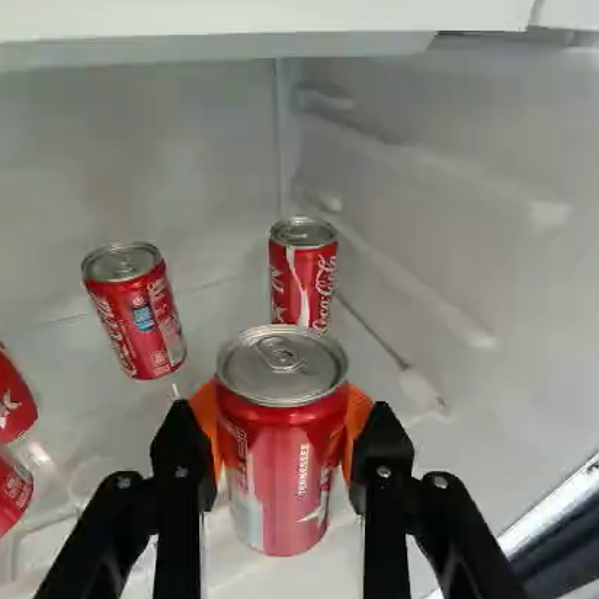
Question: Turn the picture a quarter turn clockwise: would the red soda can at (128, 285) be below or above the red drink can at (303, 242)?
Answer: above

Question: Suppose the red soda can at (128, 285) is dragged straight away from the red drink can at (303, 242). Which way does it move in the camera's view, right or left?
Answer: left

